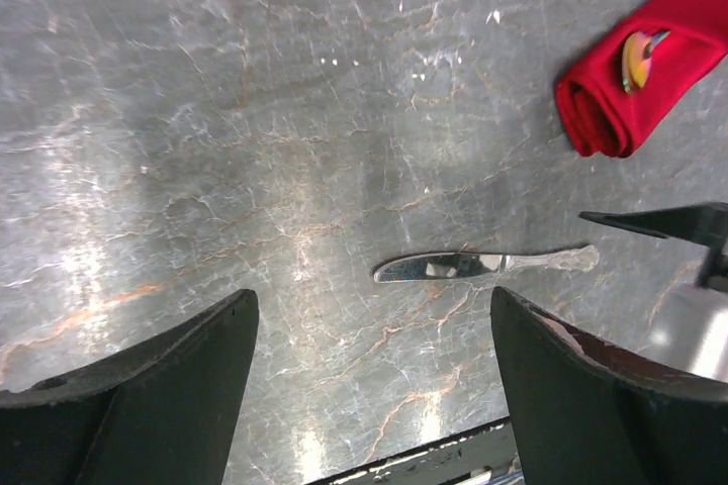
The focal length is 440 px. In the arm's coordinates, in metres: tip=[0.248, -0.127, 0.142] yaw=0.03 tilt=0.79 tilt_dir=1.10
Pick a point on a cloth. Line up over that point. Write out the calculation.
Cloth: pixel (611, 118)
Spot straight below the gripper: (278, 234)
Error right in the image ≈ 0.240 m
Error up in the image ≈ 0.074 m
Image right, in the arm's axes = (cos(yaw), sin(yaw)) = (cos(0.03), sin(0.03)) = (1.000, 0.030)
Image up, in the arm's axes = (-sin(yaw), cos(yaw)) = (-0.030, 1.000)
Move = error right * image right + error up * image up = 0.240 * (1.000, 0.030) + 0.074 * (-0.030, 1.000) = (0.238, 0.081) m
New position = tip + move = (0.248, -0.127) + (0.238, 0.081) = (0.486, -0.046) m
Length of the move = sqrt(0.238^2 + 0.081^2) = 0.251 m
Lined up already (within 0.02 m)? 0.251 >= 0.02, so no
